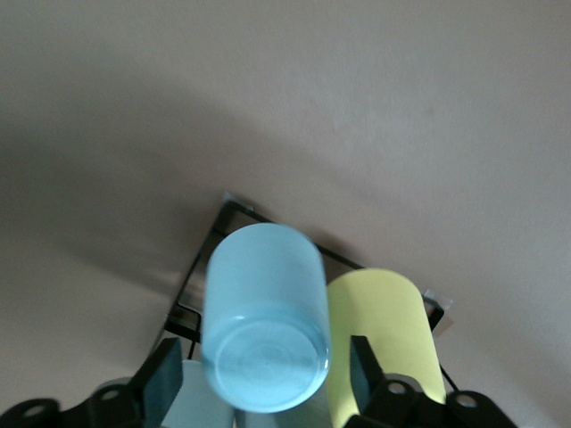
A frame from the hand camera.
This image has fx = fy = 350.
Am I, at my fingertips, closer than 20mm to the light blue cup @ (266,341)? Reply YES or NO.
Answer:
YES.
